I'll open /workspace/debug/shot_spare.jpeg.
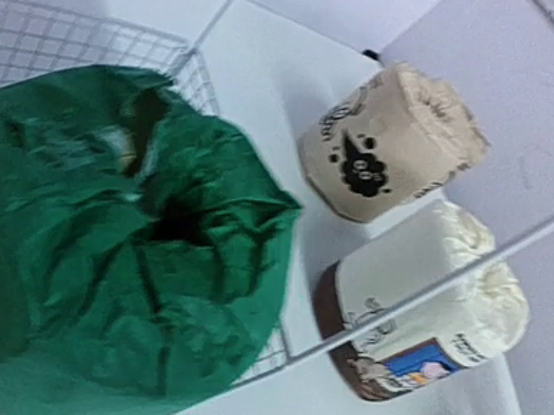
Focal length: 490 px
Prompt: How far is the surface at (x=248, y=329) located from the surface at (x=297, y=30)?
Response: I'd say 546 mm.

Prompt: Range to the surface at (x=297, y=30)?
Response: Somewhere near 616 mm.

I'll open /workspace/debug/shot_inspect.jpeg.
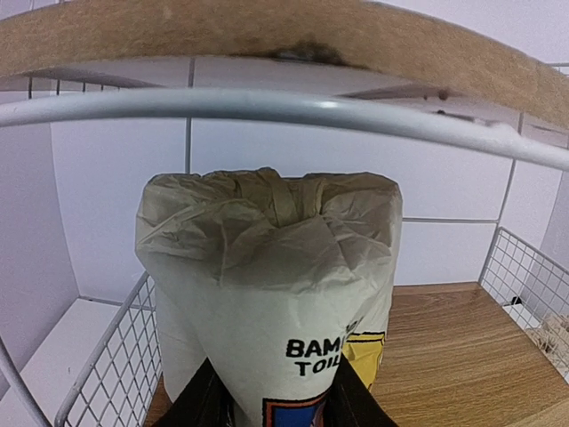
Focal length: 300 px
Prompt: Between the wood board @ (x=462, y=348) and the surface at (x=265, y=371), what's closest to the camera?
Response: The closer one is the surface at (x=265, y=371).

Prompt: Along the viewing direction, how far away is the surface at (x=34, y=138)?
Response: The depth is 429 mm.

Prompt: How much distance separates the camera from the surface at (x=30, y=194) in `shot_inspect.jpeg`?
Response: Approximately 435 mm.

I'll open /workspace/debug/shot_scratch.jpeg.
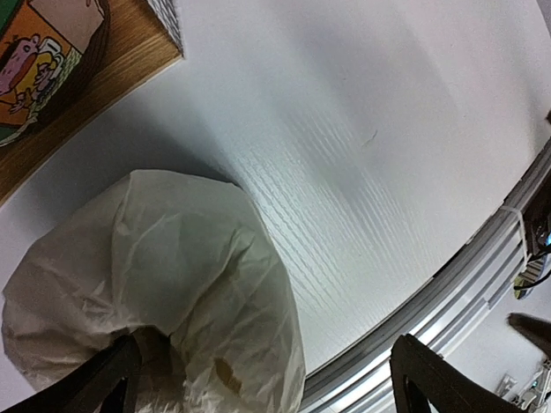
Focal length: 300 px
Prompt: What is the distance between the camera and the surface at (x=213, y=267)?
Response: It's about 84 mm away.

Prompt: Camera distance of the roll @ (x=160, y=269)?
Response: About 77 mm from the camera.

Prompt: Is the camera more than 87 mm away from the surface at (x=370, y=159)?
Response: Yep

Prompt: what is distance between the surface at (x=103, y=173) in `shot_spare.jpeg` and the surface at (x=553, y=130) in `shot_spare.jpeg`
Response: I'd say 630 mm.

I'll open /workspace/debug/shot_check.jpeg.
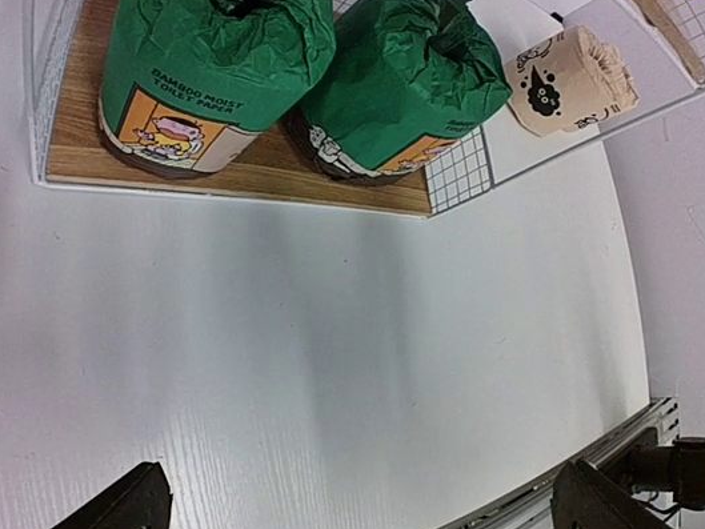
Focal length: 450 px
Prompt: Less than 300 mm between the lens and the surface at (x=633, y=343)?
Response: Nope

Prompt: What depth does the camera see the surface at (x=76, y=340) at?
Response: Roughly 218 mm from the viewpoint.

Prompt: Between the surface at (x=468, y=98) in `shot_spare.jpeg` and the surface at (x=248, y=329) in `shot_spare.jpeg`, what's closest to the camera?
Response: The surface at (x=248, y=329) in `shot_spare.jpeg` is closer to the camera.

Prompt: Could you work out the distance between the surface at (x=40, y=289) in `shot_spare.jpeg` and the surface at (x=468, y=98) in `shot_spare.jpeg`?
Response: They're about 693 mm apart.

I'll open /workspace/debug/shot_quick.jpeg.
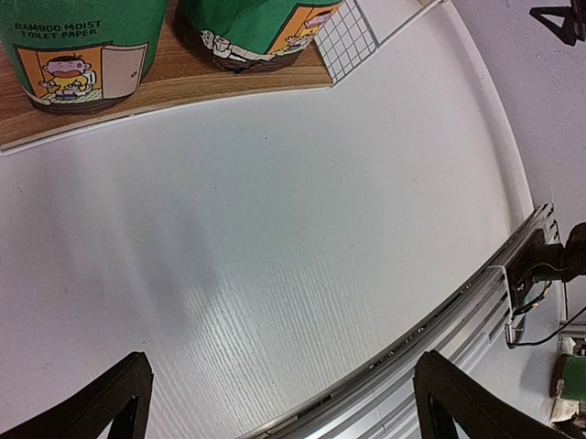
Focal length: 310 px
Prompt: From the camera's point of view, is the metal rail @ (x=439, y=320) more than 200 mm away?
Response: Yep

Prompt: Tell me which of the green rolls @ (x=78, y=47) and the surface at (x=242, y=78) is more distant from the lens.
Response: I think the surface at (x=242, y=78).

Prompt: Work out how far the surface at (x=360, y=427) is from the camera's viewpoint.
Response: Around 239 mm.

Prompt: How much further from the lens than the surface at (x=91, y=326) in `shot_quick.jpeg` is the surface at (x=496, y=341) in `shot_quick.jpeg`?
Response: Approximately 183 mm.

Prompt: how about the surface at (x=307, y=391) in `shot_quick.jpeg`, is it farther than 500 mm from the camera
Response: Nope

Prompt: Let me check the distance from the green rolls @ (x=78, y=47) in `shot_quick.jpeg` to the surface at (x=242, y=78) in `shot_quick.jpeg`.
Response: Roughly 144 mm in a straight line.

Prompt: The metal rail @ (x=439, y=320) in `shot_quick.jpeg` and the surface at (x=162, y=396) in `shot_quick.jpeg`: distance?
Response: About 293 mm, straight-line.

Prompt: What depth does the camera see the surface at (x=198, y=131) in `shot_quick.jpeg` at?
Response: The camera is 228 mm from the surface at (x=198, y=131) in `shot_quick.jpeg`.

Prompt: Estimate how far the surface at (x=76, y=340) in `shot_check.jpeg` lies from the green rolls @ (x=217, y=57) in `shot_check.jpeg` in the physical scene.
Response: The distance is about 168 mm.

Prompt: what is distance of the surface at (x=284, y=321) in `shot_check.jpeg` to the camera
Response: Around 293 mm.

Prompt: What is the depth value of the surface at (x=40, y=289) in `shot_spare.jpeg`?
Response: Looks like 105 mm.

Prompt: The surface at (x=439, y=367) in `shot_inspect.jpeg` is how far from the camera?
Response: The surface at (x=439, y=367) in `shot_inspect.jpeg` sits about 166 mm away.

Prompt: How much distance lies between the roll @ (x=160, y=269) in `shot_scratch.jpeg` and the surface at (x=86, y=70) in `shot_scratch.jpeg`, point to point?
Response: About 119 mm, straight-line.

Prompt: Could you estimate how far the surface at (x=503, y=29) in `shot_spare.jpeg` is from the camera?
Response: About 641 mm from the camera.

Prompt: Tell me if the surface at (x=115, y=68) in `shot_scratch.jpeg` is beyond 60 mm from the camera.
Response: Yep

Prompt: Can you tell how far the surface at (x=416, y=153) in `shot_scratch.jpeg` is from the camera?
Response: 220 mm, roughly.

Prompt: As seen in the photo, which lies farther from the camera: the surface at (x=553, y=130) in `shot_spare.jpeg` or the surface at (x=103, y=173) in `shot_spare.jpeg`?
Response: The farther one is the surface at (x=553, y=130) in `shot_spare.jpeg`.

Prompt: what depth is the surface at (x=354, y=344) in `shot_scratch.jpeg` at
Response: I'd say 246 mm.

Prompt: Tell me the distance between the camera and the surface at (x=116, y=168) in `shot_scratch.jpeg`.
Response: Estimated at 165 mm.

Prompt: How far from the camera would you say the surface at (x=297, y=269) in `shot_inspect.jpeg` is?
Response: Its depth is about 70 mm.

